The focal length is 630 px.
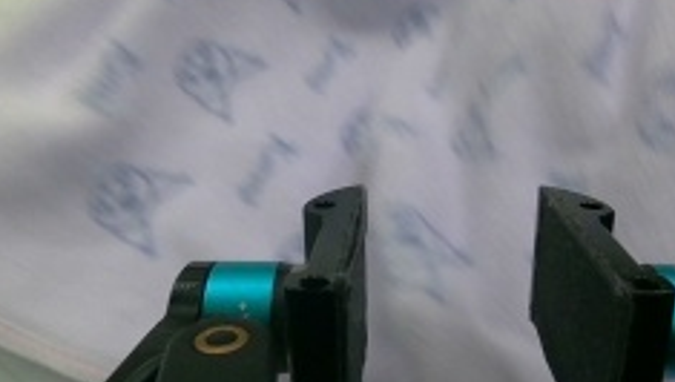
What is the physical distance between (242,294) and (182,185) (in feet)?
0.359

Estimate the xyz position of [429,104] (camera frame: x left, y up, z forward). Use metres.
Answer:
(-0.029, 0.027, 0.195)

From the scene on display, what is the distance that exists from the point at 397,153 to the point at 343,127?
0.072 ft

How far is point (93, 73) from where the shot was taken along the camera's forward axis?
20.0 cm

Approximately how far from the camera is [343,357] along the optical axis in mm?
76

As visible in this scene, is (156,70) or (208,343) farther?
(156,70)

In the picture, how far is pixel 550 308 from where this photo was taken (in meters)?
0.093

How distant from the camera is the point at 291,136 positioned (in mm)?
195

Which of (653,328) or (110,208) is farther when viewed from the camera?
(110,208)

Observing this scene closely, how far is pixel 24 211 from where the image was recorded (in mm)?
179

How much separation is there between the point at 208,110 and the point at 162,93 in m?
0.015

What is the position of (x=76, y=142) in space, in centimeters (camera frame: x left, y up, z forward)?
(7.4, 1.4, 18.6)

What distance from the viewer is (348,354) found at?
77mm

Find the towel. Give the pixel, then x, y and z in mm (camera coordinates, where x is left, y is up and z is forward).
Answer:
(472, 81), at (-43, 35, 198)

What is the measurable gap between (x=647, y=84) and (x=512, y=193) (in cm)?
6.5

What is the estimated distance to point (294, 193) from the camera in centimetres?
18.3

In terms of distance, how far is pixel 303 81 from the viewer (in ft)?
0.679

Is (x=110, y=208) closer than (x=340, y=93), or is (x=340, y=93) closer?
(x=110, y=208)
